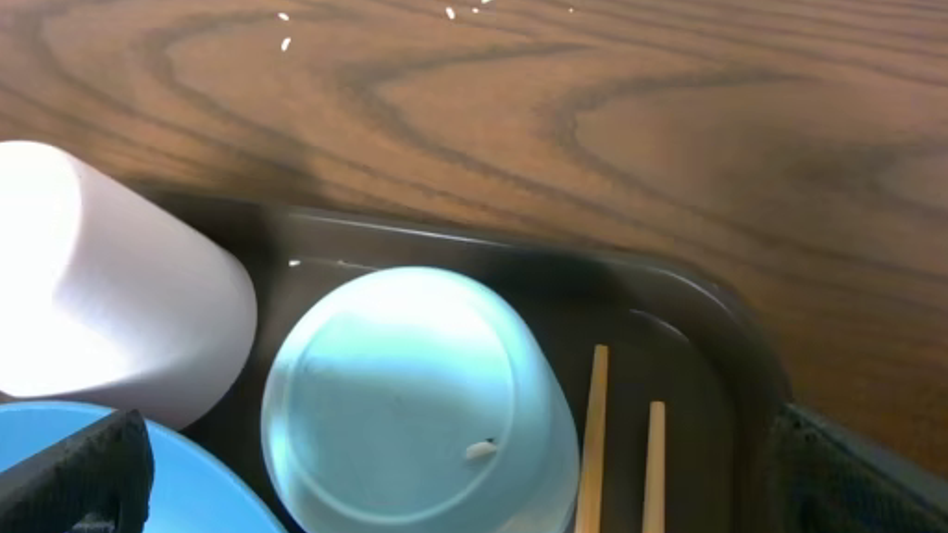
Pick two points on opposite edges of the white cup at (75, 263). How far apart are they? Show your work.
Real size ≈ 6.3 cm
Edge pixels: (11, 394), (116, 181)
Size in the image = √((116 − 11)² + (394 − 181)²) = 237 px
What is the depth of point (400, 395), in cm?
11.5
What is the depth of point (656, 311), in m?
0.197
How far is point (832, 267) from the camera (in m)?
0.205
